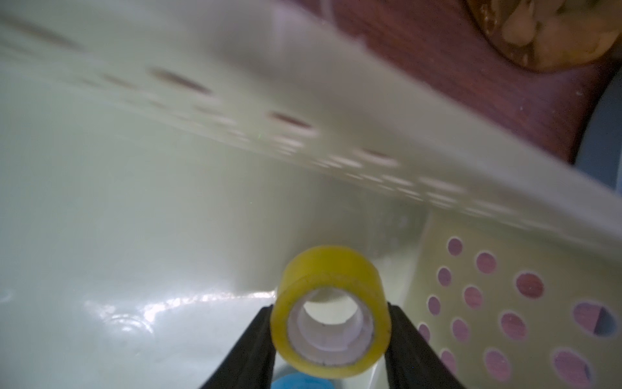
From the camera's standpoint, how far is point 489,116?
131mm

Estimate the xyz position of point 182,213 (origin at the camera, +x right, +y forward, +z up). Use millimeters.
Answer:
(-63, 99, -7)

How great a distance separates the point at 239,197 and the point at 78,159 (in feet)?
0.204

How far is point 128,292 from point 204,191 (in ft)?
0.181

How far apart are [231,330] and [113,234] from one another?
0.069m

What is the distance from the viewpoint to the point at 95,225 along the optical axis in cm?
9.1

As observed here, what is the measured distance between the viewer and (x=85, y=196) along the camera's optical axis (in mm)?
89

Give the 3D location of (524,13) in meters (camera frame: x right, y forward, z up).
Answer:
(0.098, 0.104, 0.082)

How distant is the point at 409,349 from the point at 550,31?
15.1 centimetres

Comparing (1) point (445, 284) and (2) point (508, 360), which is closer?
(2) point (508, 360)

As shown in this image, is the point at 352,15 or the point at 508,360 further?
the point at 352,15

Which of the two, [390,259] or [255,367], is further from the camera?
[390,259]

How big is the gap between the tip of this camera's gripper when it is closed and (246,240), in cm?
5.4

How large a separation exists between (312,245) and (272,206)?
0.029 meters

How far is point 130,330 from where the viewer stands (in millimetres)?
102

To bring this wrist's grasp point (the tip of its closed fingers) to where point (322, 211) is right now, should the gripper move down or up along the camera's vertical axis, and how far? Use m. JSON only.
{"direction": "up", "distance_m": 0.043}

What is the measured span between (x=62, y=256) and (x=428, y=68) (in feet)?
0.627

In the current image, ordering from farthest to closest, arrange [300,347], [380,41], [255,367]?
1. [380,41]
2. [300,347]
3. [255,367]

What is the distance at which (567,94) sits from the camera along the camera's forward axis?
0.142m

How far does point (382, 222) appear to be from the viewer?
0.125 metres

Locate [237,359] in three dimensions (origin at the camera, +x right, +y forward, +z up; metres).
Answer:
(-0.024, 0.063, -0.044)

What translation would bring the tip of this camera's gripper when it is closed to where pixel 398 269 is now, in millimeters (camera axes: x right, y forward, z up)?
(43, 38, 9)

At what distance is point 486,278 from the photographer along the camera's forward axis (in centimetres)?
9.5

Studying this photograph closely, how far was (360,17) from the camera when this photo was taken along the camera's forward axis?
10.8 centimetres

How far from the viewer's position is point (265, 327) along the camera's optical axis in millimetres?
77

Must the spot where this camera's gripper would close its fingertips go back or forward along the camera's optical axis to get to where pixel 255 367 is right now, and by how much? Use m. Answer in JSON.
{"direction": "back", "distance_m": 0.029}

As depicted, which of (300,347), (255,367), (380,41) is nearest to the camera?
(255,367)
